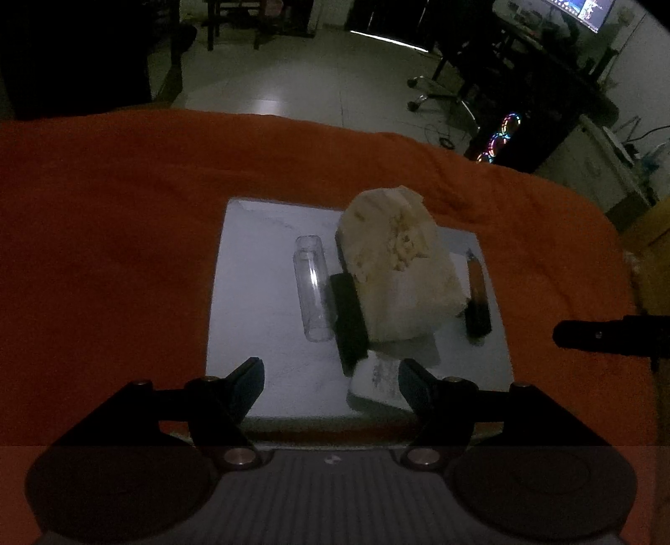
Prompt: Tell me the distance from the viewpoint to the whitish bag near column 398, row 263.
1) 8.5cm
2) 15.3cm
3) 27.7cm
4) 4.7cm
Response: 3

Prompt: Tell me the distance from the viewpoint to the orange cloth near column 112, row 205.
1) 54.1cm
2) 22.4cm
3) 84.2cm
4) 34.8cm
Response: 4

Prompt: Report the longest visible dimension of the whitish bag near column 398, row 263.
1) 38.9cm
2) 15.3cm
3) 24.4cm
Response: 2

